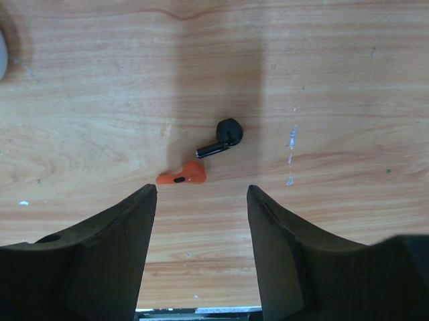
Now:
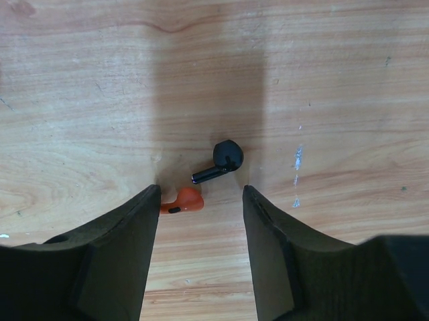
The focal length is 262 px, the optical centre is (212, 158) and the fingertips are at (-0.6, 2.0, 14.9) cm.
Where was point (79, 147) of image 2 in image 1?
[97, 121]
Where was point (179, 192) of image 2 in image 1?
[184, 165]
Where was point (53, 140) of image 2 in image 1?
[74, 113]
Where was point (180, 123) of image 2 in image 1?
[188, 101]
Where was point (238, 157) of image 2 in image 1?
[238, 134]
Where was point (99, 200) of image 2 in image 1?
[111, 171]
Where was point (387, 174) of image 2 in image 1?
[373, 157]
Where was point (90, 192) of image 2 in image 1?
[103, 163]
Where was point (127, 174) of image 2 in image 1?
[138, 148]
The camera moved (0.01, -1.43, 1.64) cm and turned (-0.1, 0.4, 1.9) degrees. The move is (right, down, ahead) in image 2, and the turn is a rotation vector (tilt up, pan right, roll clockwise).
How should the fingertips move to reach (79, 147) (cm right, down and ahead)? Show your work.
In image 1: (97, 121)
Lens distortion: small
Without the rotation = (97, 121) rotated by (0.1, -0.4, -1.9) degrees = (94, 124)
Shift in y = 124 − 147 = -23 px
Pixels from centre = 124 − 158 = -34 px
Depth = (focal length × move down − pixels from centre × move ahead) / shift = (262 × (-1.43) − (-34) × 1.64) / (-23) = (-374.66 − (-55.76)) / (-23) = -318.9 / (-23) = 13.9 cm
Right of the camera = (x − centre x) × depth / focal length = (79 − 212) × 13.9 / 262 = -7.1 cm
Down from the camera = (y − centre y) × depth / focal length = (147 − 158) × 13.9 / 262 = -0.6 cm
From the fingertips = (right, down, depth) − fingertips = (-7.1, -0.6, 13.9) − (-0.6, 2.0, 14.9) = (-6.5, -2.6, -1.0) cm
Would the fingertips close on that exact spot? no
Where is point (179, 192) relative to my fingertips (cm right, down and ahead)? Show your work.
In image 1: (184, 165)
Lens distortion: small
Without the rotation = (184, 165) rotated by (0.1, -0.4, -1.9) degrees = (182, 166)
Shift in y = 166 − 192 = -26 px
Pixels from centre = 166 − 158 = 8 px
Depth = (focal length × move down − pixels from centre × move ahead) / shift = (262 × (-1.43) − 8 × 1.64) / (-26) = (-374.66 − 13.12) / (-26) = -387.78 / (-26) = 14.9 cm
Right of the camera = (x − centre x) × depth / focal length = (179 − 212) × 14.9 / 262 = -1.9 cm
Down from the camera = (y − centre y) × depth / focal length = (192 − 158) × 14.9 / 262 = 1.9 cm
From the fingertips = (right, down, depth) − fingertips = (-1.9, 1.9, 14.9) − (-0.6, 2.0, 14.9) = (-1.3, -0.1, 0.0) cm
Would the fingertips close on that exact spot? yes
